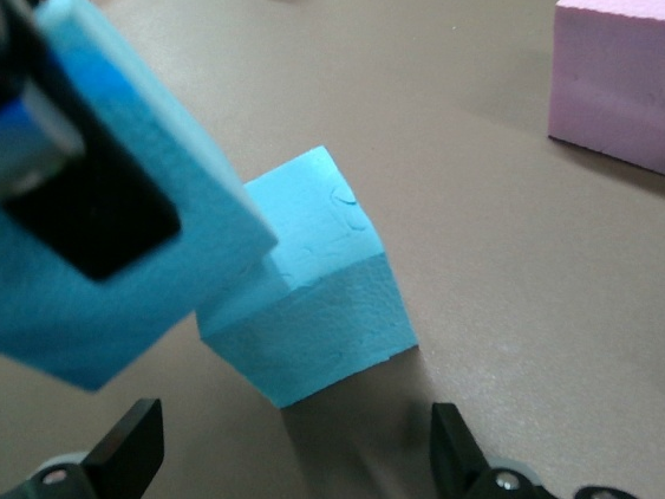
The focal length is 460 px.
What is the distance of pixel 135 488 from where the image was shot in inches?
5.08

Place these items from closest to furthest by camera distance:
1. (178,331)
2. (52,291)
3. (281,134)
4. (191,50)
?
(52,291) < (178,331) < (281,134) < (191,50)

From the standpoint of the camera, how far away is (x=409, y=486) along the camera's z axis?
0.485 ft

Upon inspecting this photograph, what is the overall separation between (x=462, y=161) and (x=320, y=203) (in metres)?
0.107

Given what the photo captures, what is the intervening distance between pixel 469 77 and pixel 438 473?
0.219 meters

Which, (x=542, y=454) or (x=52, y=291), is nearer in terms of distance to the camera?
(x=52, y=291)

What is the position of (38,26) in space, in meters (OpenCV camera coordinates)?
(-0.048, -0.036, 0.073)

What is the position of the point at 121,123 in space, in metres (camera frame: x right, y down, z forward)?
(-0.040, -0.024, 0.085)

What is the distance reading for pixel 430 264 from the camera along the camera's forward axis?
198 millimetres

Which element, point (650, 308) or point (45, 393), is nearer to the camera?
point (650, 308)

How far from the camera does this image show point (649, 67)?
0.536 feet

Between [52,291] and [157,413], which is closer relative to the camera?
[52,291]

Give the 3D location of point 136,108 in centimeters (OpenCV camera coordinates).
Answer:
(-3.7, -2.7, 8.5)

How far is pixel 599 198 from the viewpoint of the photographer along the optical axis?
0.191 metres

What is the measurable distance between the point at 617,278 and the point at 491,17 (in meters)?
0.212

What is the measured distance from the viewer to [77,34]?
0.076m

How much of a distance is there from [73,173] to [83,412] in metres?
0.168

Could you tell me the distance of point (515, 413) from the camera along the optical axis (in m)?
0.151

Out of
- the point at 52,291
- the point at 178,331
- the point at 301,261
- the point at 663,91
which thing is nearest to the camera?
the point at 52,291

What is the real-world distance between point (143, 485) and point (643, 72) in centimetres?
21.9

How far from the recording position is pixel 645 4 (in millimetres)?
157

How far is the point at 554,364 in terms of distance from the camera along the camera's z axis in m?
0.156

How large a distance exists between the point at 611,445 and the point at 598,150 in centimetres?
12.8
